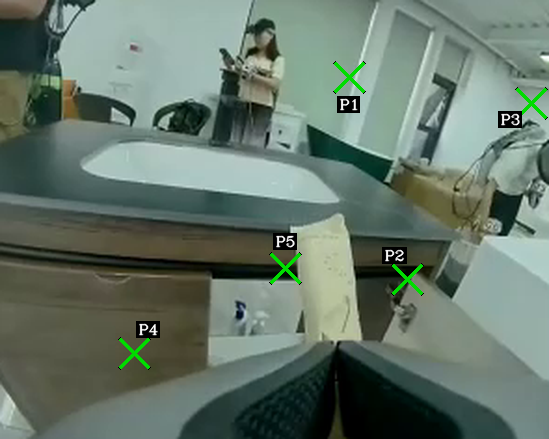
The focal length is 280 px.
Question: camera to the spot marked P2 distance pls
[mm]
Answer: 477 millimetres

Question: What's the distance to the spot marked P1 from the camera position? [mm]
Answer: 3328 millimetres

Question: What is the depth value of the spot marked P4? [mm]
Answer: 398 millimetres

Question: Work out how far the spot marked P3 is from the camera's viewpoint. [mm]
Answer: 3409 millimetres

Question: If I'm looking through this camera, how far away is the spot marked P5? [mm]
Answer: 394 millimetres

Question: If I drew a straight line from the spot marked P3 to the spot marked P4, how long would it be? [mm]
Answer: 5937 millimetres

